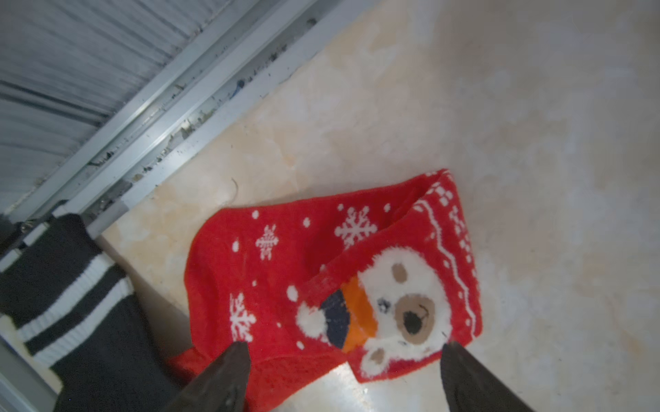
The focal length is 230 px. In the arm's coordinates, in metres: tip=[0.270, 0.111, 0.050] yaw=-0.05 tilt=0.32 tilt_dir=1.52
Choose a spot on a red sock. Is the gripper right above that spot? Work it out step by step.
Red sock: at (321, 284)
Going straight down, the gripper lands at: (337, 338)
Offset right in the image ~ -0.007 m
Offset up in the image ~ 0.022 m
Image right, in the arm's axes = (cos(yaw), sin(yaw)) = (cos(-0.05), sin(-0.05)) = (0.999, -0.050)
Image up, in the arm's axes = (-sin(yaw), cos(yaw)) = (0.050, 0.999)
Move = offset right * image right + offset up * image up = -0.007 * (0.999, -0.050) + 0.022 * (0.050, 0.999) = (-0.006, 0.022) m
Target = tip + move = (0.270, 0.111) + (-0.006, 0.022) = (0.264, 0.133) m
Distance to move = sqrt((-0.006)**2 + 0.022**2) = 0.023 m
Lined up (within 0.02 m)? 0.023 >= 0.02, so no
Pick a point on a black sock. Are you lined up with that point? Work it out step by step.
Black sock: at (71, 302)
Going straight down, the gripper lands at: (337, 338)
Offset right in the image ~ -0.156 m
Offset up in the image ~ -0.001 m
Image right, in the arm's axes = (cos(yaw), sin(yaw)) = (cos(-0.05), sin(-0.05)) = (0.999, -0.050)
Image up, in the arm's axes = (-sin(yaw), cos(yaw)) = (0.050, 0.999)
Move = offset right * image right + offset up * image up = -0.156 * (0.999, -0.050) + (-0.001) * (0.050, 0.999) = (-0.156, 0.007) m
Target = tip + move = (0.270, 0.111) + (-0.156, 0.007) = (0.114, 0.118) m
Distance to move = sqrt((-0.156)**2 + 0.007**2) = 0.156 m
Lined up (within 0.02 m)? 0.156 >= 0.02, so no
